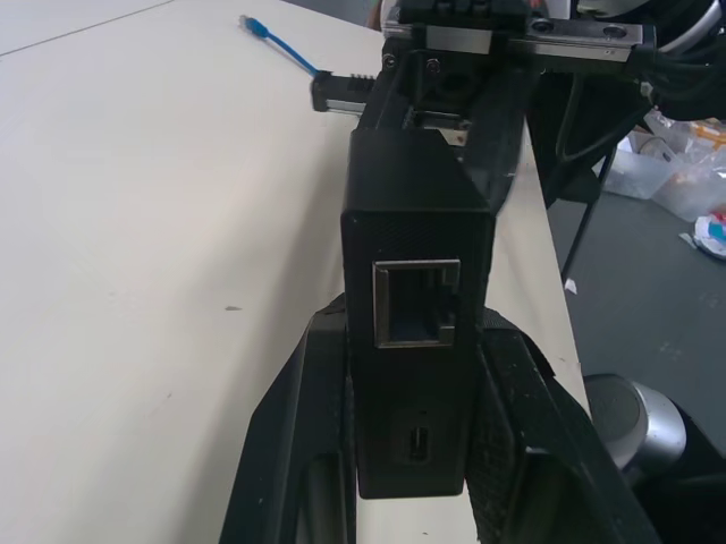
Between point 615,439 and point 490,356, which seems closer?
point 490,356

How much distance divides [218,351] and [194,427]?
0.104 ft

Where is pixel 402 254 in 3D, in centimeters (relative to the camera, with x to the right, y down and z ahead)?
(0.6, -0.3, 6.4)

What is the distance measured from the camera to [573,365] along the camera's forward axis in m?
0.224

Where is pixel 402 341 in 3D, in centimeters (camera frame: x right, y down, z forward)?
(0.6, 1.0, 6.8)

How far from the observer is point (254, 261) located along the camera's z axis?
0.700 ft

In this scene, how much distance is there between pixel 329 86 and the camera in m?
0.204

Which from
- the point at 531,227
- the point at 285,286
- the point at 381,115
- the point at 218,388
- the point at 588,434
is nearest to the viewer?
the point at 588,434

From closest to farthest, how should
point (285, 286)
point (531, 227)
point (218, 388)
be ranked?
1. point (218, 388)
2. point (285, 286)
3. point (531, 227)

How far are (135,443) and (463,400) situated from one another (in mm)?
121

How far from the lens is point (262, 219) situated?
236 mm

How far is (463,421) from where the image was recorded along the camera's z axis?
0.238ft

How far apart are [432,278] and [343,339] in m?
0.020

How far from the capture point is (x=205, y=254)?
209mm

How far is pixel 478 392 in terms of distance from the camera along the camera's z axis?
72 millimetres

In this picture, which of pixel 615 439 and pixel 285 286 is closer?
pixel 285 286

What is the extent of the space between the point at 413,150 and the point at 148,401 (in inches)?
5.10

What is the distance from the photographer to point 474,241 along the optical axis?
6.4cm

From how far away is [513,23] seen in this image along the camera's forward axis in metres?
0.135

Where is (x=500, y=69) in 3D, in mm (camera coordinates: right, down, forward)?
(43, -65, 140)

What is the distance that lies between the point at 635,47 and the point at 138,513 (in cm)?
20.3

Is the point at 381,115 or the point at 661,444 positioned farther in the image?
the point at 661,444

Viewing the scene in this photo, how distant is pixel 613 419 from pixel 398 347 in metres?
0.394
